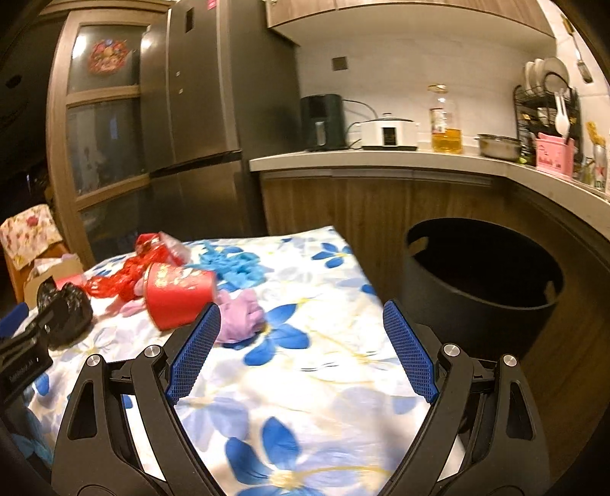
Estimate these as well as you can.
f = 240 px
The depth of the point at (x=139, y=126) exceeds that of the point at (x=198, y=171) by 152 millimeters.
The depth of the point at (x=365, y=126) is 916 millimeters.
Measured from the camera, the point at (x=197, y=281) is 235 millimeters away.
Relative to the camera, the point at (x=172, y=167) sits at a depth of 983 millimeters.
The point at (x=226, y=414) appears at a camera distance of 144 millimeters.
